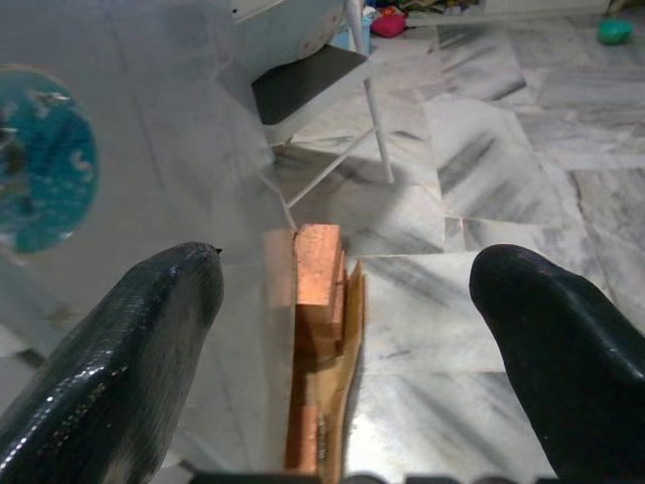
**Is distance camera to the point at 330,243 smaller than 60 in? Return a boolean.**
True

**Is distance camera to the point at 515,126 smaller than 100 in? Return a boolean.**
True

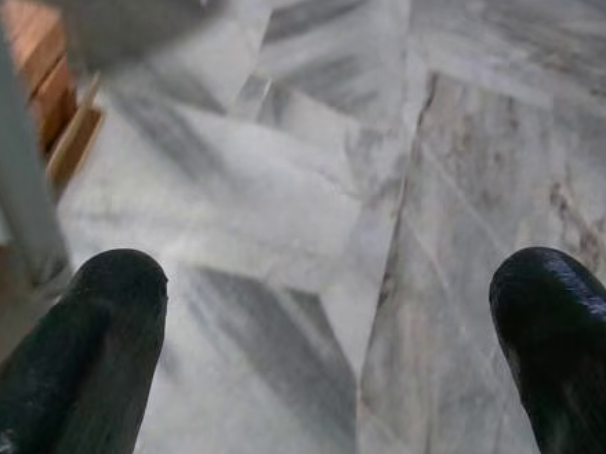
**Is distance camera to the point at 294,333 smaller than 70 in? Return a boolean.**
True

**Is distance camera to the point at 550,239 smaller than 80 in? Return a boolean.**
True

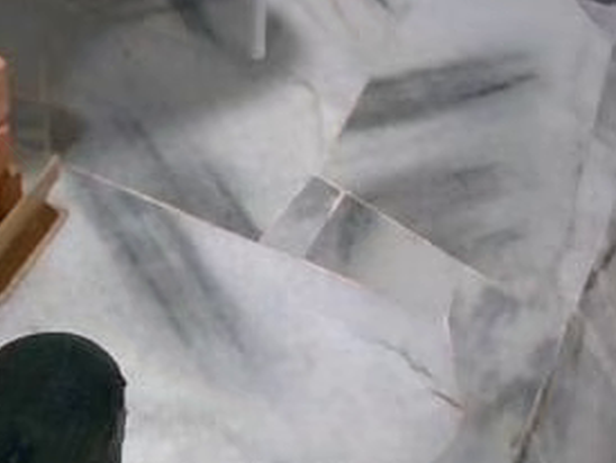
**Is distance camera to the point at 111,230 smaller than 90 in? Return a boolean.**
True

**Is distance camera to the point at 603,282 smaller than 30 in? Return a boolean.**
False

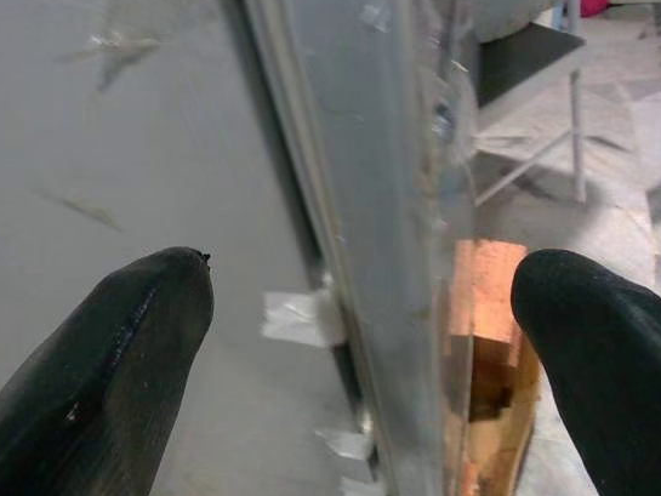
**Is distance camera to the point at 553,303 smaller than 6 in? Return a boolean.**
True

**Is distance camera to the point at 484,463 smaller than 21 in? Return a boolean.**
False

